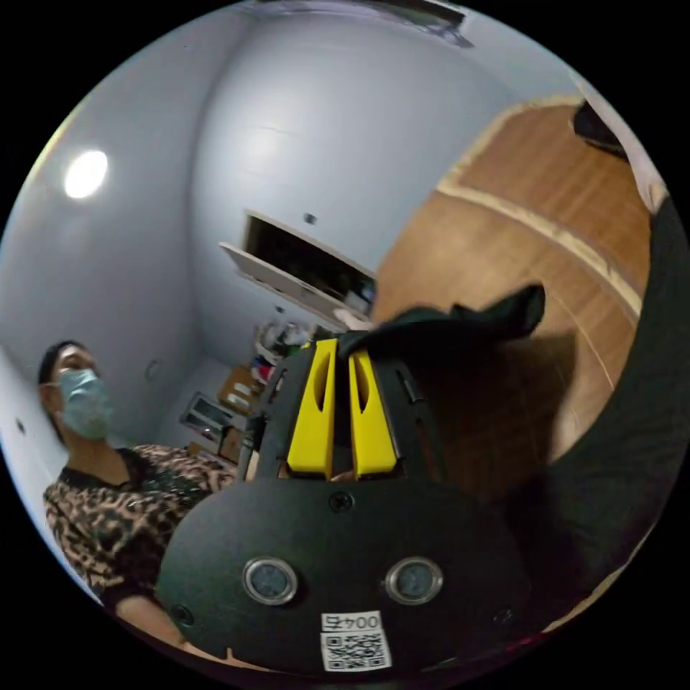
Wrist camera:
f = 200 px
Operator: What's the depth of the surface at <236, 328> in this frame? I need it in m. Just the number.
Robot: 4.14
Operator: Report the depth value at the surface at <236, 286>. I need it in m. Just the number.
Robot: 3.20
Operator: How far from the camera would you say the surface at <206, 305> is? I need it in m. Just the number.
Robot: 3.76
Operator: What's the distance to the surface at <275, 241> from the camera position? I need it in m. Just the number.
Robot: 2.70
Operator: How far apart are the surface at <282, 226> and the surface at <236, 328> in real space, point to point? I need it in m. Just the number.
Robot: 2.77
